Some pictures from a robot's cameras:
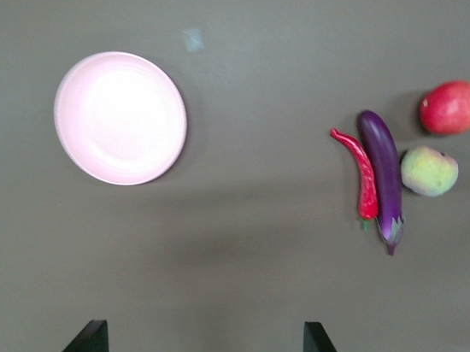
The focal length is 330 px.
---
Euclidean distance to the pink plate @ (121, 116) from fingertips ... 17.2 in.
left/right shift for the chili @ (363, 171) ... 8.9 in to the right.
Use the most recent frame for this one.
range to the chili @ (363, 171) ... 20.8 in.
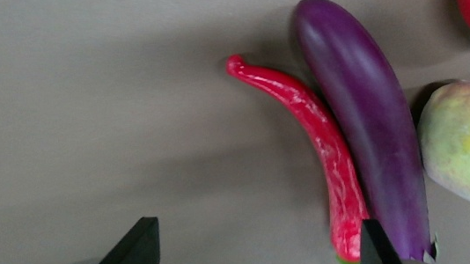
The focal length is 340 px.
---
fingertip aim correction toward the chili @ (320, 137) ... 1.3 in to the right, then 1.3 in up.
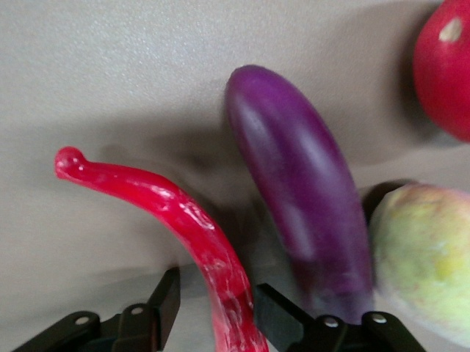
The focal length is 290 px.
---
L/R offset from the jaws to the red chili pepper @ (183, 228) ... 0.5 in to the left.
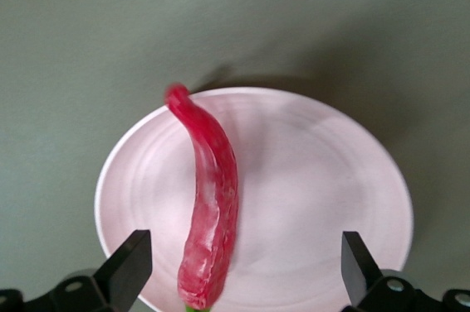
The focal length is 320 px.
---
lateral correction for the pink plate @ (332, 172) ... Right.
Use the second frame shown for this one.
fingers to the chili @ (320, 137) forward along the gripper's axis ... 1.7 in.
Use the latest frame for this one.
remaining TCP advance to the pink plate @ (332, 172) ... 1.5 in.
